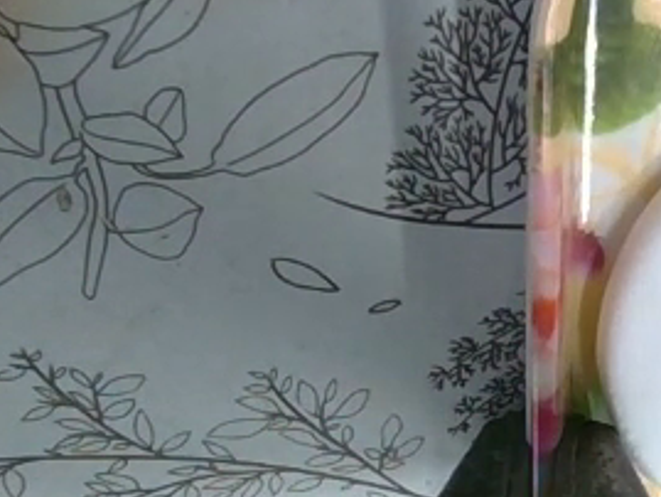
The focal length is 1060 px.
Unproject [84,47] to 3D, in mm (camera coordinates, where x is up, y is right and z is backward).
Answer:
(19, -23, -110)

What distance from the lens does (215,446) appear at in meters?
0.138

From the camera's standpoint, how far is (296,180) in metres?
0.121

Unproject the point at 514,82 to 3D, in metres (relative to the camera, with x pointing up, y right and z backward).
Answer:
(0.019, 0.021, -0.119)

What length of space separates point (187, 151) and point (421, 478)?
6.0cm

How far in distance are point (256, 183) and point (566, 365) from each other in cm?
4.4

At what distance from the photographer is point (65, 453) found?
134 mm

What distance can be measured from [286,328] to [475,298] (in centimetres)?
2.4

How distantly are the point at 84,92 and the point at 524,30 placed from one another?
4.6cm

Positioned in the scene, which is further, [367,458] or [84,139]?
[367,458]

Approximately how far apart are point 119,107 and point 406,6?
0.031 m

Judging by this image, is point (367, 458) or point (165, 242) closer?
point (165, 242)

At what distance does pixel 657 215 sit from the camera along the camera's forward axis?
124 mm

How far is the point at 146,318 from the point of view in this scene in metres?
0.126

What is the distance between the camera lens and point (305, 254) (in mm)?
126

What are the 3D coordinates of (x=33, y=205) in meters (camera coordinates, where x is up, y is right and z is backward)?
(0.004, -0.029, -0.117)

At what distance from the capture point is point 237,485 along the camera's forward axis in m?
0.143

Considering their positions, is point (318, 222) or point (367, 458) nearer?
point (318, 222)

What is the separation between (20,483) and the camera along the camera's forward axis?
13.5 centimetres

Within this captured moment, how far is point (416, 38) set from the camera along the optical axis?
115mm

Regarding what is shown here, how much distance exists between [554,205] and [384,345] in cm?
3.1
